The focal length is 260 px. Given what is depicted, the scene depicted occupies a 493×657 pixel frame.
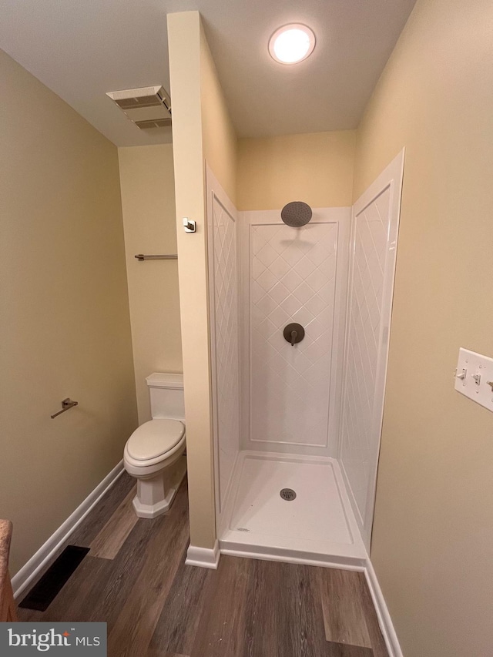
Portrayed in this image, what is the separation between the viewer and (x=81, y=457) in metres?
1.64

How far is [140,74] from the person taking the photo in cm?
128

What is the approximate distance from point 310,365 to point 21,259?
73.8 inches

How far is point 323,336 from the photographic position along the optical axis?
197 cm

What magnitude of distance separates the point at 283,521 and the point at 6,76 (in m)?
2.66

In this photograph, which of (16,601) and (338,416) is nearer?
(16,601)

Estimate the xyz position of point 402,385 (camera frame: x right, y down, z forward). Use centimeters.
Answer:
(60, 22, 100)

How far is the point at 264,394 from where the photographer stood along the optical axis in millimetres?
2111

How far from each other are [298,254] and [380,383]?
3.61ft

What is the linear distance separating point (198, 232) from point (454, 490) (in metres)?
1.21

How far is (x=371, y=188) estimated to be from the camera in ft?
4.49

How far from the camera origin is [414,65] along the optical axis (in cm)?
93

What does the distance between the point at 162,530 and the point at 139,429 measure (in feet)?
2.02

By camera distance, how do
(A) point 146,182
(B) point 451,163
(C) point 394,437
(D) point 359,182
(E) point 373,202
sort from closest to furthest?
(B) point 451,163 → (C) point 394,437 → (E) point 373,202 → (D) point 359,182 → (A) point 146,182

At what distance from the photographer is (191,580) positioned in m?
1.28

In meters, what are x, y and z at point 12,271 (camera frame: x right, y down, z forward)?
(-1.10, -0.27, 1.21)

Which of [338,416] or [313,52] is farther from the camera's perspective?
[338,416]

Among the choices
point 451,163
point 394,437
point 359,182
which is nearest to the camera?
point 451,163

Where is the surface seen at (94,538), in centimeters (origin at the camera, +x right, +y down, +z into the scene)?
(-88, 122, 150)

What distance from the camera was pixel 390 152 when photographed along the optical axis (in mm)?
1135

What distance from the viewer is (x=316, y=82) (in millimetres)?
1321

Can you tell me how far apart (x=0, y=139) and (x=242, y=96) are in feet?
3.88

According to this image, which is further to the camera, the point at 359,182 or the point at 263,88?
the point at 359,182
